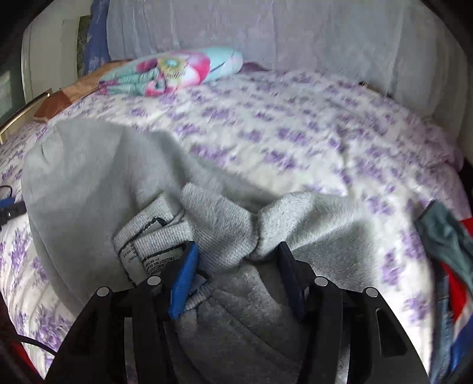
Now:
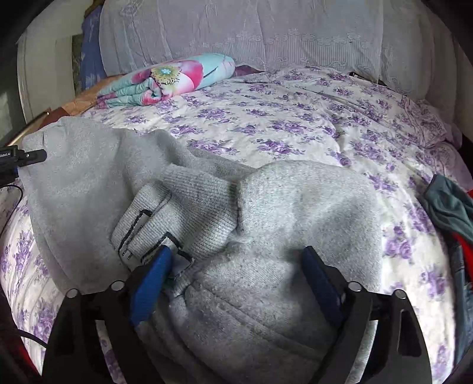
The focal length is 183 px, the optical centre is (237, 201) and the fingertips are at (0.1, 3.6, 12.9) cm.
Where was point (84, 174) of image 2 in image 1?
[86, 177]
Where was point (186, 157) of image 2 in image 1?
[194, 169]
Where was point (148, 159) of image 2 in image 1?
[154, 167]
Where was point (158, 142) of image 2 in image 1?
[162, 146]
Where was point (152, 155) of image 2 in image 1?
[158, 162]
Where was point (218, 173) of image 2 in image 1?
[225, 192]
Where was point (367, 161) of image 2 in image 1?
[369, 180]
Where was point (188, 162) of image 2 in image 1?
[195, 176]
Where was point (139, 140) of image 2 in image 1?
[144, 143]
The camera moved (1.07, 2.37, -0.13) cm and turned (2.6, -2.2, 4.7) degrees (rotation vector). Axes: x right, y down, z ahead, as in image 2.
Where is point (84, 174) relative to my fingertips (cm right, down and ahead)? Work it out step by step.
Same point in image 1: (86, 177)
Lens distortion: too large to triangulate
Depth by eye ≈ 17.6 cm
Right of the camera ≈ -20.3 cm
Down from the camera ≈ -3.6 cm
From the fingertips = (right, down, depth) - fingertips = (-20.3, -3.6, 17.6) - (0.1, 3.6, 12.9) = (-20.4, -7.2, 4.7) cm
Between the fingers? no
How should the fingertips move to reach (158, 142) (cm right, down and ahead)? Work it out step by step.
Same point in image 1: (162, 146)
Lens distortion: too large to triangulate
Depth by eye ≈ 19.6 cm
Right of the camera ≈ -9.5 cm
Down from the camera ≈ -7.1 cm
From the fingertips = (right, down, depth) - fingertips = (-9.5, -7.1, 19.6) - (0.1, 3.6, 12.9) = (-9.6, -10.7, 6.7) cm
Between the fingers? no
